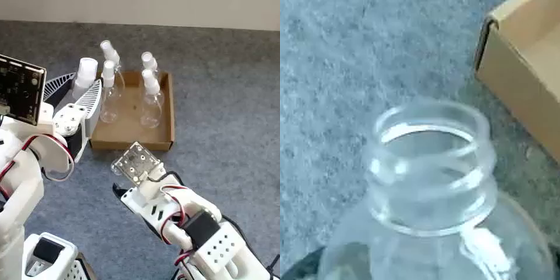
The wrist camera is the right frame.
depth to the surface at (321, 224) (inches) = 8.6
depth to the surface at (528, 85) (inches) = 8.3
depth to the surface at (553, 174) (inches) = 9.1
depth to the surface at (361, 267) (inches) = 4.1
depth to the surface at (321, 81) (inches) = 9.6
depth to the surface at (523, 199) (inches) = 8.9
